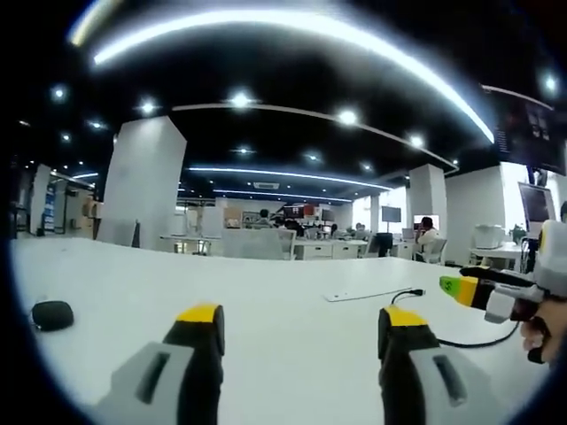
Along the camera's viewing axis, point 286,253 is 2.3 meters out.
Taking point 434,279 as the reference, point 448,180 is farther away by 3.7 meters.
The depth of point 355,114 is 2.8 meters.
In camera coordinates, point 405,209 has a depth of 5.6 meters.
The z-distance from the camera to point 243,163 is 5.0 meters.
